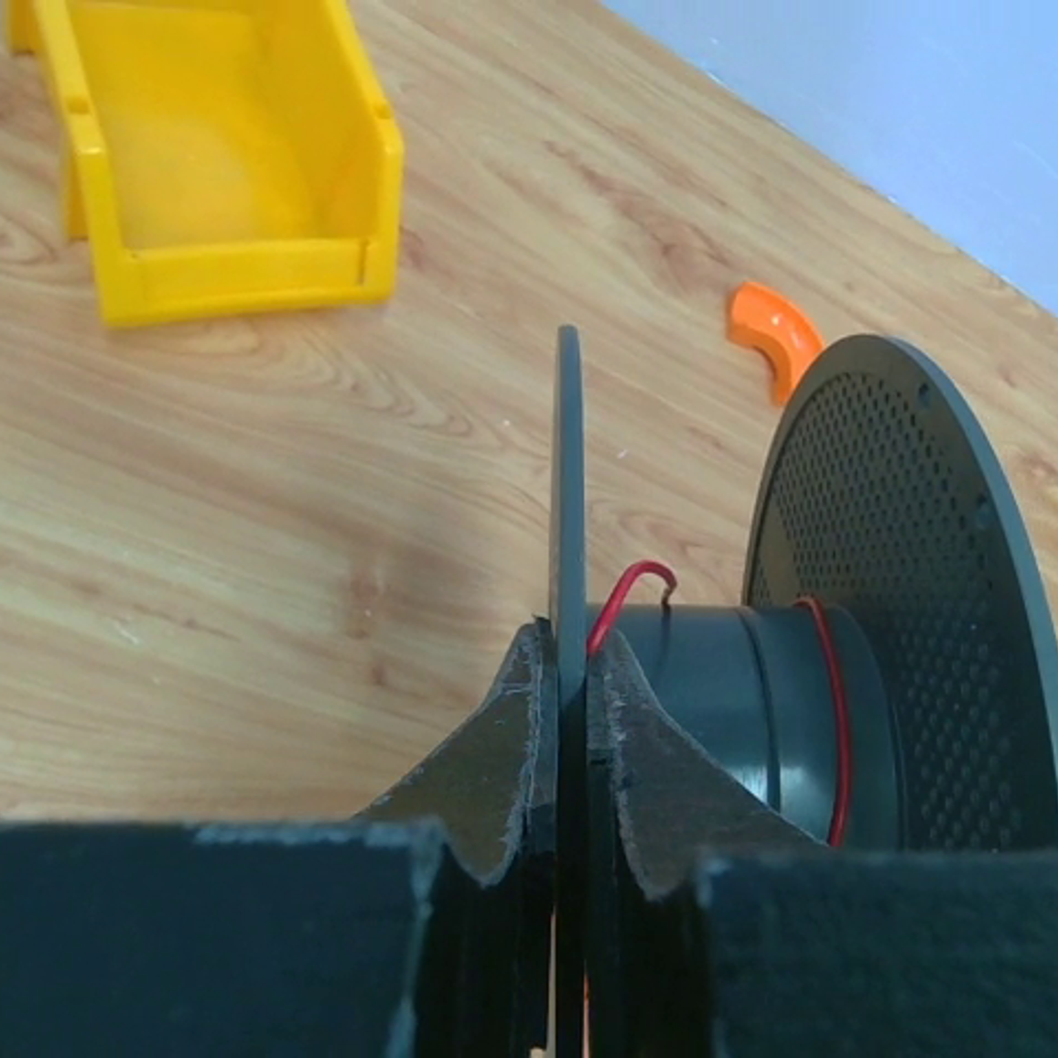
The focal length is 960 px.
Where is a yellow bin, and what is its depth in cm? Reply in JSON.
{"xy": [232, 166], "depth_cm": 43.1}
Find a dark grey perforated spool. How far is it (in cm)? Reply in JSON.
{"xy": [887, 516], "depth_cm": 17.3}
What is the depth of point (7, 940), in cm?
3.2
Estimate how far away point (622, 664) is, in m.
0.13
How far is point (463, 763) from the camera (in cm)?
9.2
